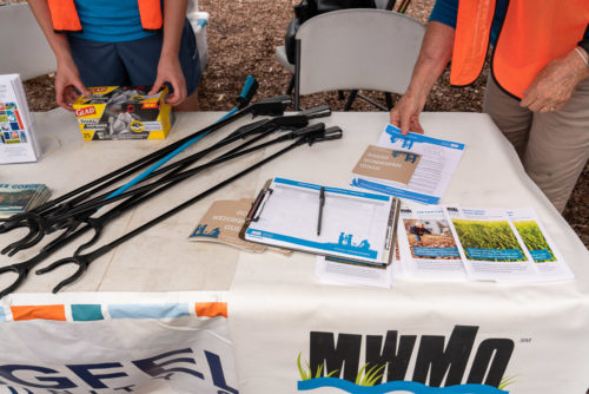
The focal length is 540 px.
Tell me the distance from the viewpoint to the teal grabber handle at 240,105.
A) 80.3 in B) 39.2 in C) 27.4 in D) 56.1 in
D) 56.1 in
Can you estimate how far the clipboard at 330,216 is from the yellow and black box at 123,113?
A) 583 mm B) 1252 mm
A) 583 mm
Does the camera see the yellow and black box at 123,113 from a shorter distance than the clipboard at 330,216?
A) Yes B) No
B) No
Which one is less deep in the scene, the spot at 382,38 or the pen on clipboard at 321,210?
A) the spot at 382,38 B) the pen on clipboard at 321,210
B) the pen on clipboard at 321,210
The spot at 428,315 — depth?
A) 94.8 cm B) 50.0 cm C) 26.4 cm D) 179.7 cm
A) 94.8 cm
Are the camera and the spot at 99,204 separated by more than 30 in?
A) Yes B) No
A) Yes
